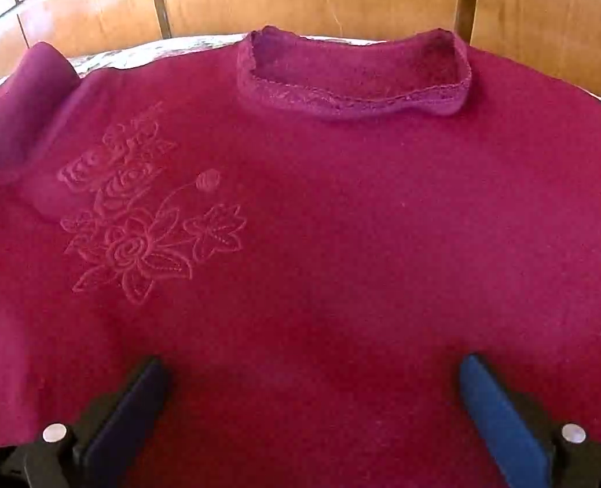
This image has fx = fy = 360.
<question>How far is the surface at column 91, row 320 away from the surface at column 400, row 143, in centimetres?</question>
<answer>About 14.8 centimetres</answer>
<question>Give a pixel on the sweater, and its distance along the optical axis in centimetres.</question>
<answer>column 340, row 250, 12.4 centimetres</answer>
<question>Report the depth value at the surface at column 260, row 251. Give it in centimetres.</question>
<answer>About 12.6 centimetres</answer>
